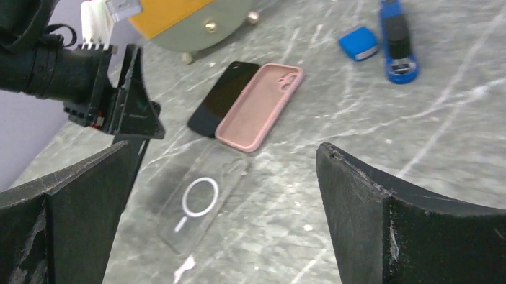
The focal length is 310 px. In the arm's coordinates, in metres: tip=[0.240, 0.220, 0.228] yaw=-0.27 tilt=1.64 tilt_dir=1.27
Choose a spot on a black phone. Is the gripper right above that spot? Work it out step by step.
Black phone: at (215, 106)
Spot straight below the gripper: (334, 276)
Gap right in the image ≈ -0.132 m
Gap up in the image ≈ 0.268 m
Image right, in the arm's axes = (cos(yaw), sin(yaw)) = (cos(-0.27), sin(-0.27)) = (0.964, -0.267)
Image up, in the arm's axes = (-sin(yaw), cos(yaw)) = (0.267, 0.964)
Move = gap right × image right + gap up × image up = -0.132 × (0.964, -0.267) + 0.268 × (0.267, 0.964) = (-0.056, 0.294) m
Goal = tip + move = (0.240, 0.220) + (-0.056, 0.294) = (0.184, 0.514) m
Distance to move = √((-0.056)² + 0.294²) = 0.299 m
Lined up (within 0.02 m)? 0.299 ≥ 0.02, so no
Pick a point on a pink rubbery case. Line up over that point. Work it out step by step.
Pink rubbery case: at (245, 126)
Spot straight below the gripper: (334, 276)
Gap right in the image ≈ -0.082 m
Gap up in the image ≈ 0.210 m
Image right, in the arm's axes = (cos(yaw), sin(yaw)) = (cos(-0.27), sin(-0.27)) = (0.964, -0.267)
Image up, in the arm's axes = (-sin(yaw), cos(yaw)) = (0.267, 0.964)
Move = gap right × image right + gap up × image up = -0.082 × (0.964, -0.267) + 0.210 × (0.267, 0.964) = (-0.023, 0.224) m
Goal = tip + move = (0.240, 0.220) + (-0.023, 0.224) = (0.217, 0.444) m
Distance to move = √((-0.023)² + 0.224²) = 0.225 m
Already lined up (within 0.02 m)? 0.225 ≥ 0.02, so no
